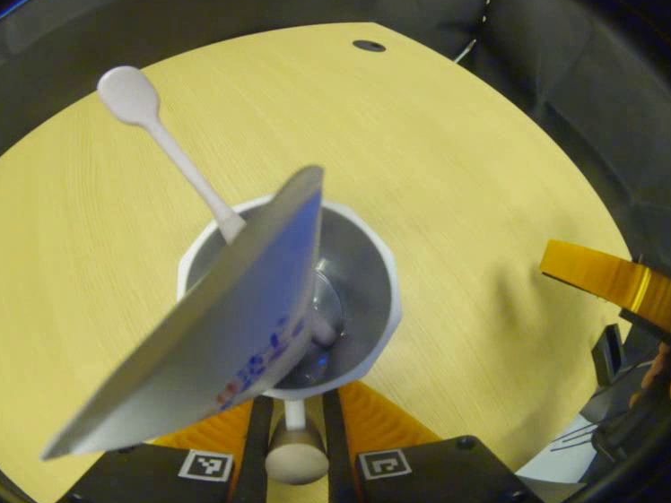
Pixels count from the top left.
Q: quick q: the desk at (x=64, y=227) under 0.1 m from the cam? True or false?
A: false
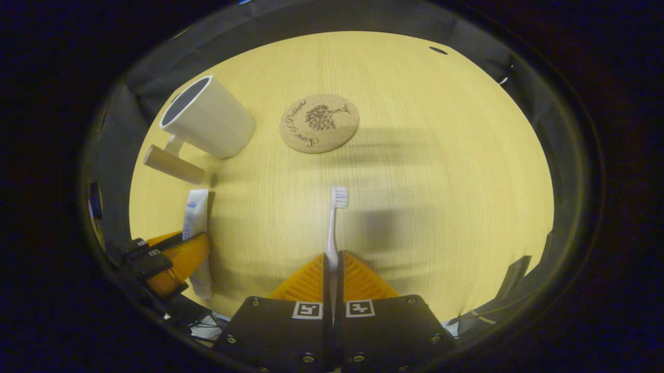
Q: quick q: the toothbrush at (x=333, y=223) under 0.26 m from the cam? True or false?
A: true
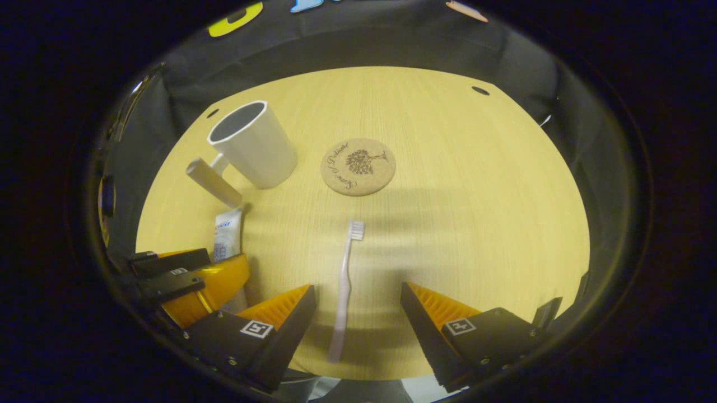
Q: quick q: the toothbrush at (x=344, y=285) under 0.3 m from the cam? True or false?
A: true
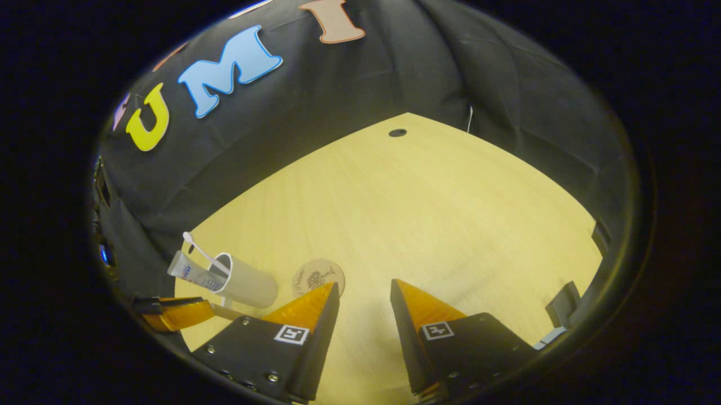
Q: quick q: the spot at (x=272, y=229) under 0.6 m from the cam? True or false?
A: true
